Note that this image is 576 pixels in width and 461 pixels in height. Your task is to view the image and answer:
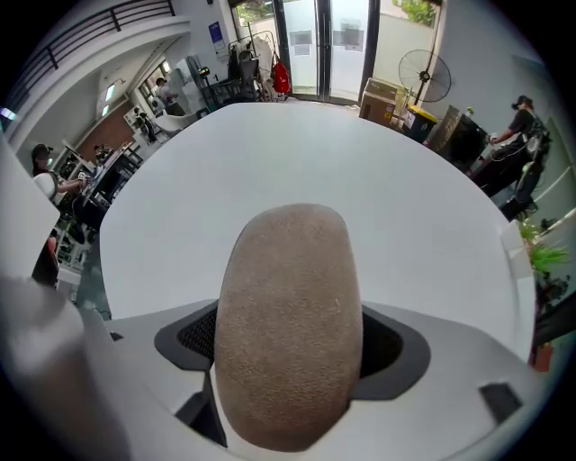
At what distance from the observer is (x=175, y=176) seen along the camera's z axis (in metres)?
0.21

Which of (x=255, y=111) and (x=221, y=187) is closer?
(x=221, y=187)

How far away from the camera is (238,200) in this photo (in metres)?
0.17

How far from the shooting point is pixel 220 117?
0.31 meters

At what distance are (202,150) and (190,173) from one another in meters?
0.07

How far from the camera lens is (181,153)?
238mm

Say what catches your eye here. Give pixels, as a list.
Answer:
- glasses case [289,315]

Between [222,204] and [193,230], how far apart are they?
0.172 ft

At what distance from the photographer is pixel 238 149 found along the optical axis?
0.730 ft

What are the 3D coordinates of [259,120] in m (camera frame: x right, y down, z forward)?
(-0.063, -0.278, 0.271)

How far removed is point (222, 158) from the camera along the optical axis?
0.706 ft

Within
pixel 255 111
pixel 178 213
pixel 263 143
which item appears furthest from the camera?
pixel 255 111

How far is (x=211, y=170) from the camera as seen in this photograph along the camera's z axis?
0.20 m

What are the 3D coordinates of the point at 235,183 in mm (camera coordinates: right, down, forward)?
(-74, -75, 185)

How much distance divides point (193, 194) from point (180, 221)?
0.159 ft

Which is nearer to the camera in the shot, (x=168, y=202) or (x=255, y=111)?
(x=168, y=202)

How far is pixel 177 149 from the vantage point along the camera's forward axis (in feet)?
0.82

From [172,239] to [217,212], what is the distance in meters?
0.07
